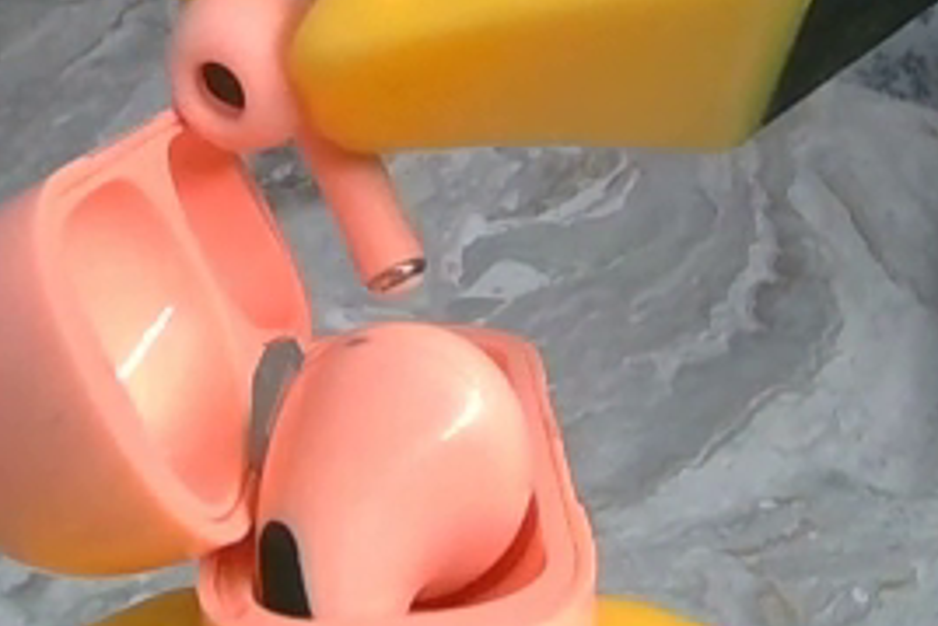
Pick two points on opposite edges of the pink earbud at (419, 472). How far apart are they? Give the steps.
True size: about 1.4 cm
Edge pixels: (264, 472), (530, 472)
Size in the image = 530 - 264 = 266 px
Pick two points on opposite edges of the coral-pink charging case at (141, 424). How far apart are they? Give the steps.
True size: about 2.0 cm
Edge pixels: (20, 197), (210, 552)
Size in the image = sqrt((210 - 20)^2 + (552 - 197)^2) = 403 px
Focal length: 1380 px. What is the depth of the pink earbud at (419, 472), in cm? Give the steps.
Depth = focal length * true size / size in the image = 1380 * 1.4 / 266 = 7.3 cm
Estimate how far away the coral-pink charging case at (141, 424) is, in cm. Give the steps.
Depth = focal length * true size / size in the image = 1380 * 2.0 / 403 = 6.8 cm
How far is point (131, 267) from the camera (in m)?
0.080
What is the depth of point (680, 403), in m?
0.493
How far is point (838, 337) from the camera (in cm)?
53.2
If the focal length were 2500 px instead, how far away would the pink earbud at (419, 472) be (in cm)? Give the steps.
Depth = focal length * true size / size in the image = 2500 * 1.4 / 266 = 13.2 cm
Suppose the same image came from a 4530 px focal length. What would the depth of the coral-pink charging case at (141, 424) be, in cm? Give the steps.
Depth = focal length * true size / size in the image = 4530 * 2.0 / 403 = 22.5 cm
